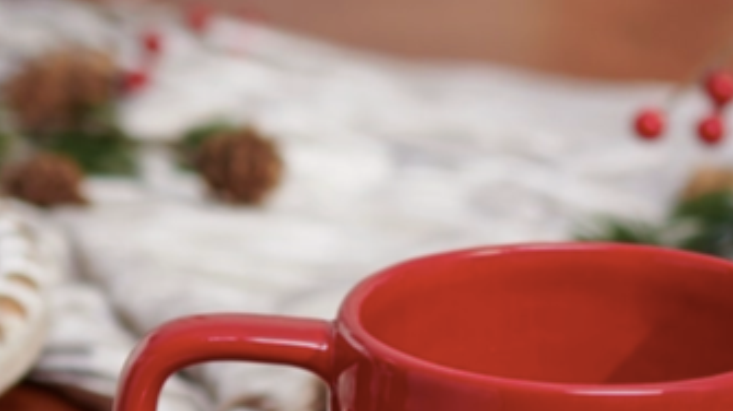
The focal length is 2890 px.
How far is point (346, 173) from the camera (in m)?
0.856
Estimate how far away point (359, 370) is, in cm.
52.6
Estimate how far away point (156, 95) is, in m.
0.908
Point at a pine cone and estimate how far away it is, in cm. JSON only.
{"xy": [62, 88], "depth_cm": 88.0}
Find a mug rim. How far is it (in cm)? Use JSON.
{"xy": [626, 390], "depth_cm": 50.6}
